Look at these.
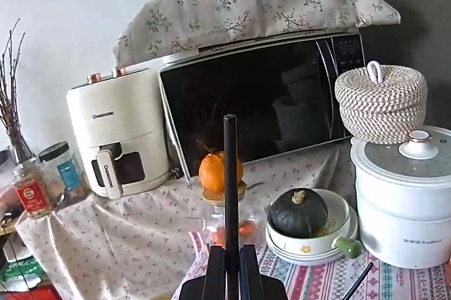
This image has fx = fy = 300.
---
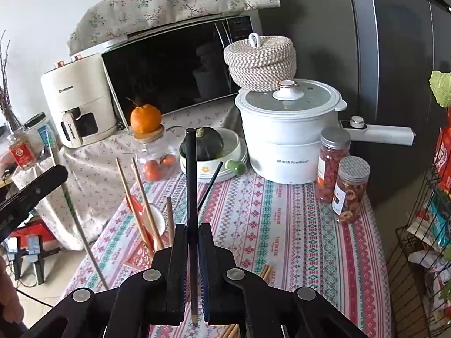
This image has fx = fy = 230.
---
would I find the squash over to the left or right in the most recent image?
Left

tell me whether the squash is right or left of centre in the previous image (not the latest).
Right

